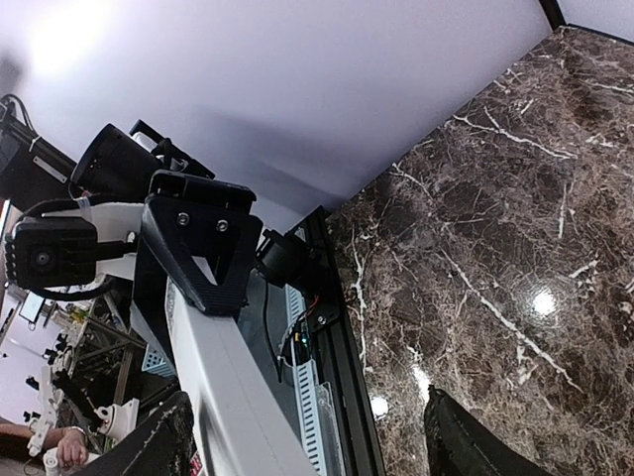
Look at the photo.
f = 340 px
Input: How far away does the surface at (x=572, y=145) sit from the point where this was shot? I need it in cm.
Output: The surface at (x=572, y=145) sits about 37 centimetres away.
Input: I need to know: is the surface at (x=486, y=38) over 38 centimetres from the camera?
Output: Yes.
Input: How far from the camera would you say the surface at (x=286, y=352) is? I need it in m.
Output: Roughly 0.59 metres from the viewpoint.
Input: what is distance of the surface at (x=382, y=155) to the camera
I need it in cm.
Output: I'd estimate 70 centimetres.
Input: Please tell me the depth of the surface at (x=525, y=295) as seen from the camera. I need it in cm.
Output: The camera is 34 centimetres from the surface at (x=525, y=295).
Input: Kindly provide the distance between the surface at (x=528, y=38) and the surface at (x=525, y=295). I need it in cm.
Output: About 60 centimetres, straight-line.
